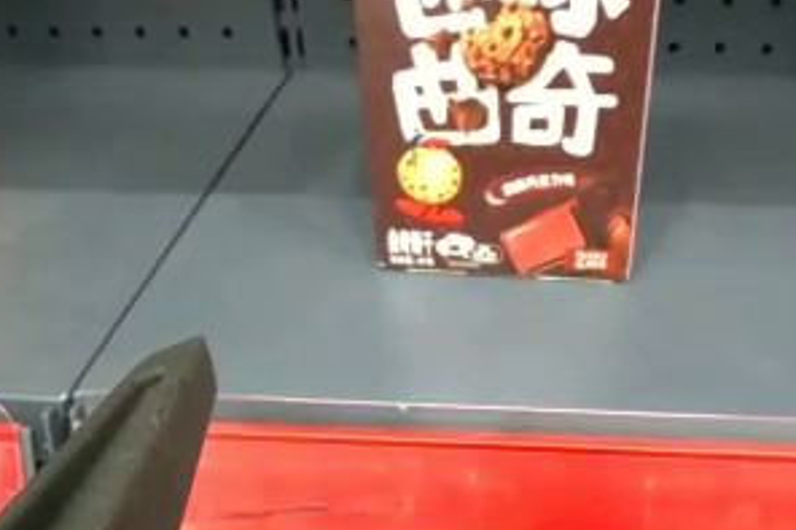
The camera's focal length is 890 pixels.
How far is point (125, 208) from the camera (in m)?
0.367
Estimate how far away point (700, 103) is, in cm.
46.3
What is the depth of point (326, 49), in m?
0.493
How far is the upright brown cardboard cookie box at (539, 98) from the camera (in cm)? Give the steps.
Real size ≈ 9.2 cm
Endpoints: (361, 98), (646, 98)
Size in pixels = 646 - 361 = 285 px
Depth = focal length × real size / size in pixels = 890 × 9.2 / 285 = 28.7 cm
